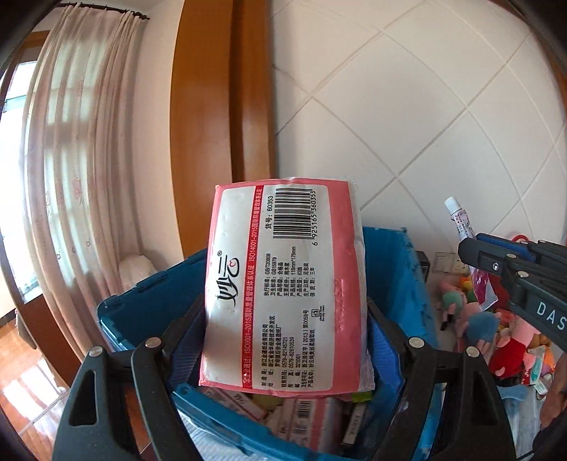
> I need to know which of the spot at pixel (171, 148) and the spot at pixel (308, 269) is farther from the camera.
spot at pixel (171, 148)
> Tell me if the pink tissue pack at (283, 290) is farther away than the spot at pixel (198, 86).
nope
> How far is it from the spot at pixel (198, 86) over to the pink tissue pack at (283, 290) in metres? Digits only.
0.841
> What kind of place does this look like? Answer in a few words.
A room in a home
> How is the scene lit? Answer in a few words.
Bright daylight from a window
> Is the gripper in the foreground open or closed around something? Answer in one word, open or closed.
Closed
